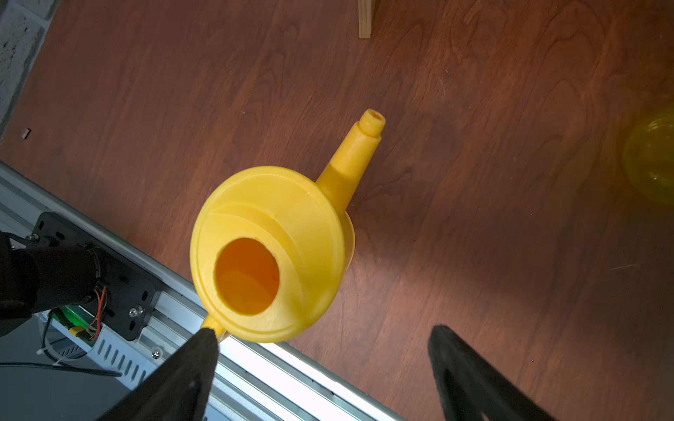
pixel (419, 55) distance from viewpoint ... 0.25m
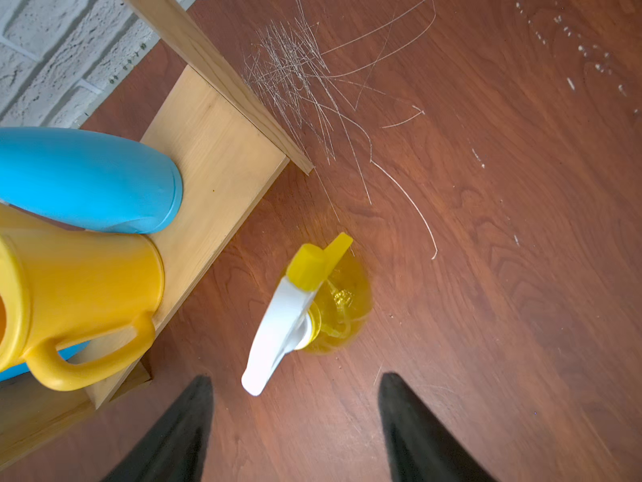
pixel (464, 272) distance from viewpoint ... 0.28m
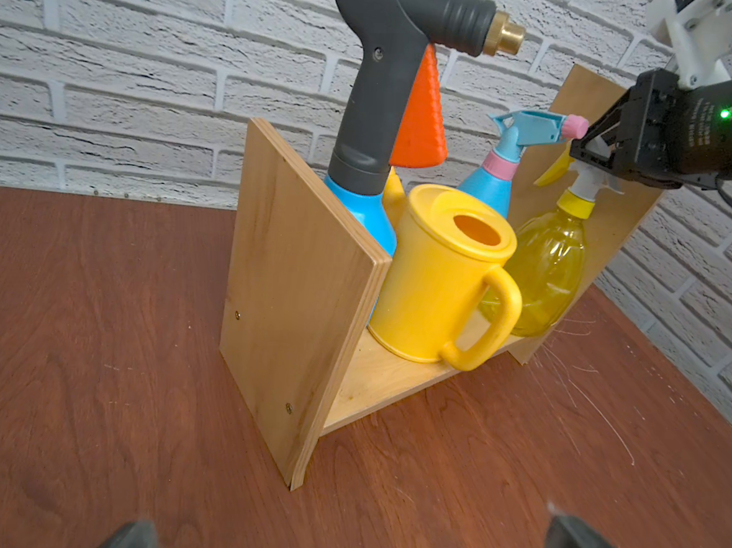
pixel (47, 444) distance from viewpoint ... 0.29m
